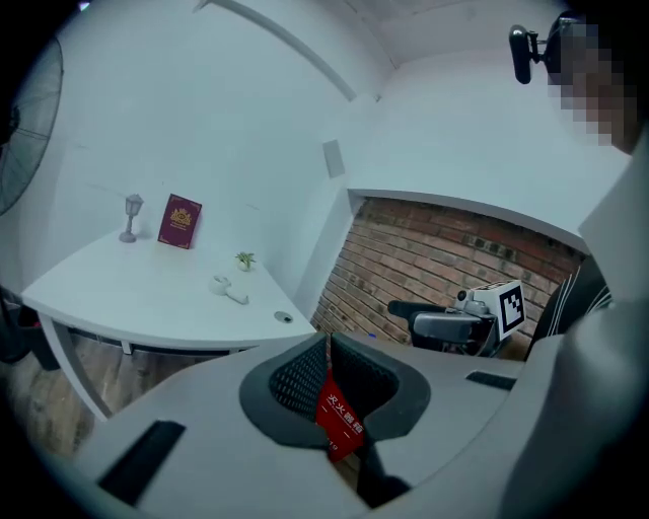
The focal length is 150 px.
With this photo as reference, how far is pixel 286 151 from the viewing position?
2.485 ft

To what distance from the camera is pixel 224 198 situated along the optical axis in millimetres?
657

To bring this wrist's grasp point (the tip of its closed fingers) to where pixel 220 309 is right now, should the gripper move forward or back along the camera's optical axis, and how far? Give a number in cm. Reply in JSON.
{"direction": "forward", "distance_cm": 25.4}

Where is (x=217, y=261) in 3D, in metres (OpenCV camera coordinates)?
(-0.520, 0.015, 0.645)

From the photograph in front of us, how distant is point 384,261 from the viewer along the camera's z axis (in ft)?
2.606

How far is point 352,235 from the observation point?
99.3 cm

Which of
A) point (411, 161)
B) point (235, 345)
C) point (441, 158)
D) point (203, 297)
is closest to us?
point (235, 345)

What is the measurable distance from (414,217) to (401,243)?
0.159m

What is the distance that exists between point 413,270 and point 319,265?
552 mm

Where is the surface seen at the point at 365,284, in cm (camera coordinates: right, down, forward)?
(22.3, 14.9, 83.8)

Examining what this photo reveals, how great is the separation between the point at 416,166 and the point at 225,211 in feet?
3.175

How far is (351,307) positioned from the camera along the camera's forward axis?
0.860m

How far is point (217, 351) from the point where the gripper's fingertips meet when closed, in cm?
34.2

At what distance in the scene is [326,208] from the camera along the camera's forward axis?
923 mm

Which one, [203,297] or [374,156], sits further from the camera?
[374,156]

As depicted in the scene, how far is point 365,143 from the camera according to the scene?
0.869 m

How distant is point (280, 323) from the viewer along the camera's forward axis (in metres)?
0.441

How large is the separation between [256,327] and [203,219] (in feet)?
2.026

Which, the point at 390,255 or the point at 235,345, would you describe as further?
the point at 390,255

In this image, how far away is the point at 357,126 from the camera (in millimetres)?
816

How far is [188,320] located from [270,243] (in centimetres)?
66.7

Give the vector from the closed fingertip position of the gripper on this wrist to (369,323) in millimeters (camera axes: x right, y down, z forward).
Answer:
(223, 296, 646)

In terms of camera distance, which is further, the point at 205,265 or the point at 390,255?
the point at 390,255

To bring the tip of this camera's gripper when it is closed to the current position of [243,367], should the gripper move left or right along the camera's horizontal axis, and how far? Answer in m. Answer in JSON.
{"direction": "left", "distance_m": 0.043}

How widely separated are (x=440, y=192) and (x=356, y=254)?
22.23 inches

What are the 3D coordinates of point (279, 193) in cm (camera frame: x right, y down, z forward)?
(-26.8, -37.4, 82.2)

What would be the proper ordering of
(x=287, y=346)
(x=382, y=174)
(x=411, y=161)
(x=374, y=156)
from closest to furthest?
(x=287, y=346)
(x=411, y=161)
(x=382, y=174)
(x=374, y=156)
